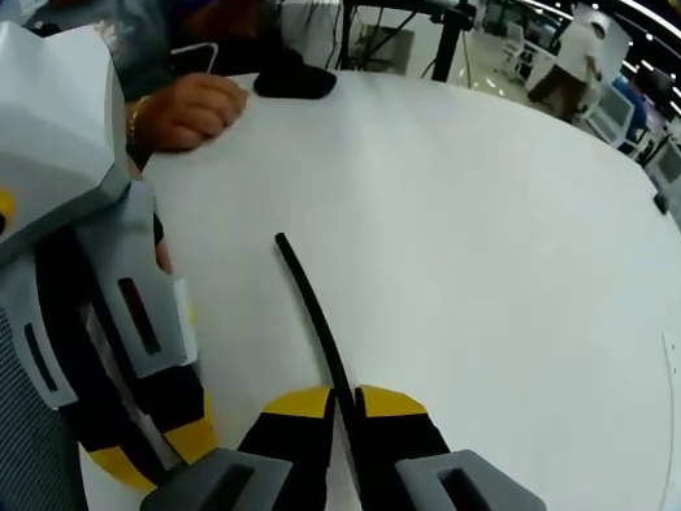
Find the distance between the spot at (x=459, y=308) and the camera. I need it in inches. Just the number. 6.2
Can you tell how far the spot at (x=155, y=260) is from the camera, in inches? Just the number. 2.9
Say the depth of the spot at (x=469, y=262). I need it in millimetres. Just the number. 178
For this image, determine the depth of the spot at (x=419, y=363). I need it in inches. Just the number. 5.5
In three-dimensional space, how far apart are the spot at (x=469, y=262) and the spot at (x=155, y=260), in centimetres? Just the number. 18.2
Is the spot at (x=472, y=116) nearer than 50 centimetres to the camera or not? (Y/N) Y
